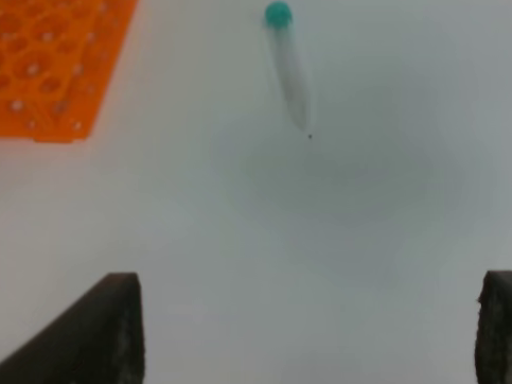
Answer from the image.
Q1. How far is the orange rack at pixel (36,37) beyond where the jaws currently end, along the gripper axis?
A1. The orange rack at pixel (36,37): 36.2 cm.

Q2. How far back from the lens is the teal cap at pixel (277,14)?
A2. The camera is 50.8 cm from the teal cap at pixel (277,14).

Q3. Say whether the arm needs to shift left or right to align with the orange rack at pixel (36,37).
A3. It's left for the orange rack at pixel (36,37).

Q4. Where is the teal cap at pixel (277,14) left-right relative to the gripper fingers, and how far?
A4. About 0.9 cm left, I think.

